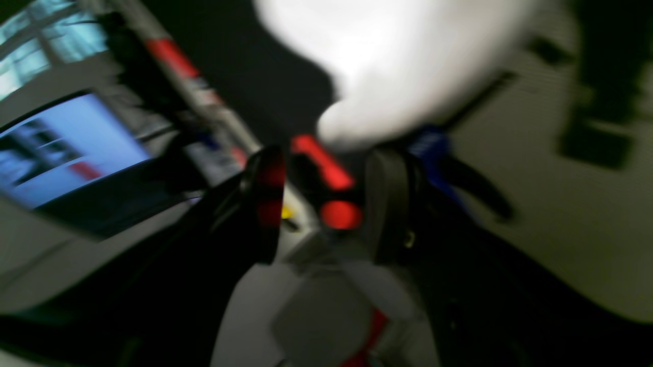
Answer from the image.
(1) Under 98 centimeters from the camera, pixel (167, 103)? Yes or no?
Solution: Yes.
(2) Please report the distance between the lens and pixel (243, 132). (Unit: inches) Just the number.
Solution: 13.5
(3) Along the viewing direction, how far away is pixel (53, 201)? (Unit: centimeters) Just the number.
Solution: 91.0
